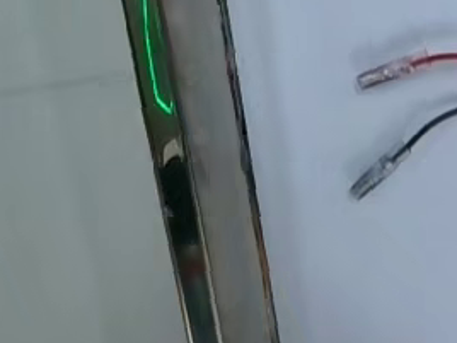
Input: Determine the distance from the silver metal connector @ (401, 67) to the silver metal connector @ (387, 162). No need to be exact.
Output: 3 cm.
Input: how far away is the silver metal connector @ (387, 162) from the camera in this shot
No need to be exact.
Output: 21 cm.
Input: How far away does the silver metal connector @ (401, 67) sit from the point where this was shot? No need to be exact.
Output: 20 cm.
